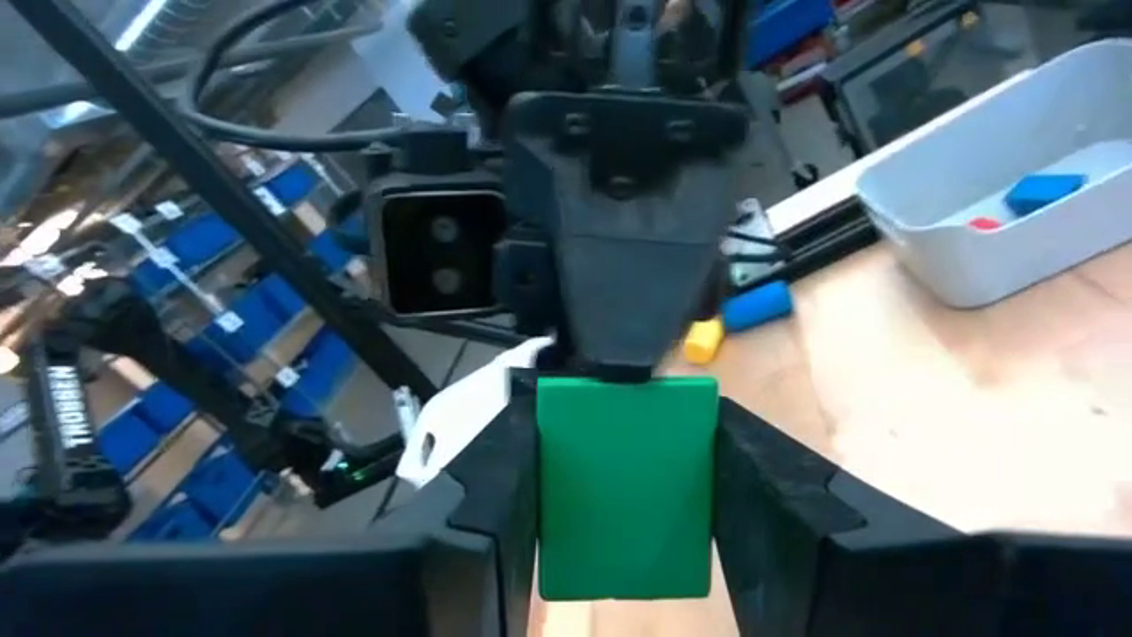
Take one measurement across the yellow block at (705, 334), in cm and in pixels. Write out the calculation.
Physical size ≈ 4.7 cm
Edges: (692, 361), (714, 319)
Apparent size = √((714 − 692)² + (361 − 319)²) = 47 px
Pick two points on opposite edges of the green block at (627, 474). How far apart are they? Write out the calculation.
Physical size ≈ 3.6 cm
Edges: (627, 384), (627, 598)
Apparent size = 598 − 384 = 214 px
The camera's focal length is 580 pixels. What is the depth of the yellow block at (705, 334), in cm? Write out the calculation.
Depth = focal length × physical size / apparent size = 580 × 4.7 / 47 = 58.0 cm
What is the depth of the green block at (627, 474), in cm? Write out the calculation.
Depth = focal length × physical size / apparent size = 580 × 3.6 / 214 = 9.8 cm
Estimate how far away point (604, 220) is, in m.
0.118
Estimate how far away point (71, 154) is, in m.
3.701
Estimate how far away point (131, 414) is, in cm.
297.6
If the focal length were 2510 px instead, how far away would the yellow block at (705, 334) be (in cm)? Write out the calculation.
Depth = focal length × physical size / apparent size = 2510 × 4.7 / 47 = 251.0 cm
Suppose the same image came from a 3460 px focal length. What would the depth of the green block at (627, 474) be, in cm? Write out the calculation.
Depth = focal length × physical size / apparent size = 3460 × 3.6 / 214 = 58.2 cm
